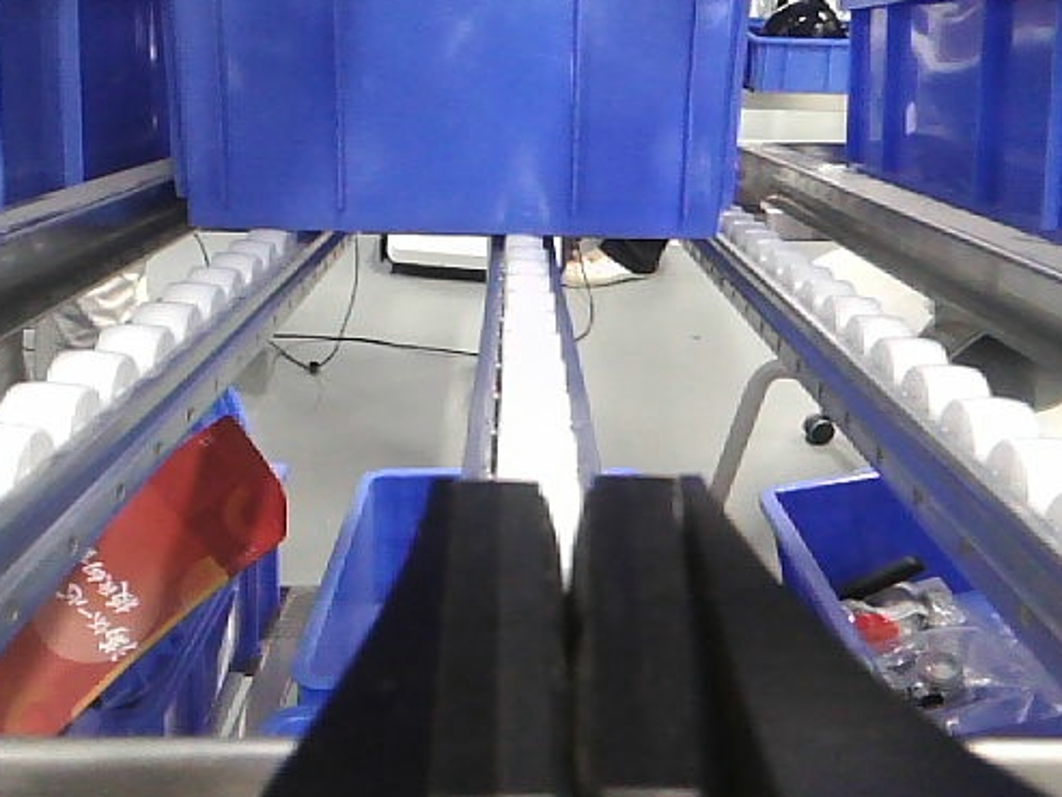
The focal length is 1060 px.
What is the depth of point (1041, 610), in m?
0.290
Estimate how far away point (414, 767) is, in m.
0.071
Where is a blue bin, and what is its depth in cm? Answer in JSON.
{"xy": [543, 80], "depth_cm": 61.5}
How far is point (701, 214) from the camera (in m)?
0.671
